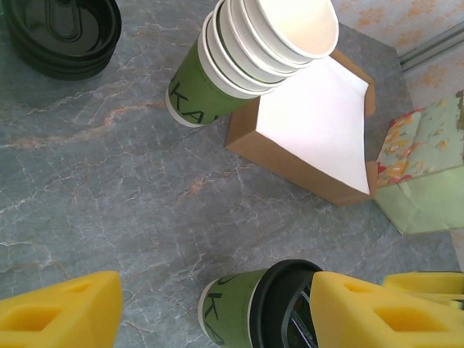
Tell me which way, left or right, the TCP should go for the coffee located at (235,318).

Easy: right.

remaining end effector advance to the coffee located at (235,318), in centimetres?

Around 10.0 centimetres forward.

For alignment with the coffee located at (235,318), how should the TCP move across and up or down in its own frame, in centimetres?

Go 1.5 centimetres right and 13.7 centimetres down.

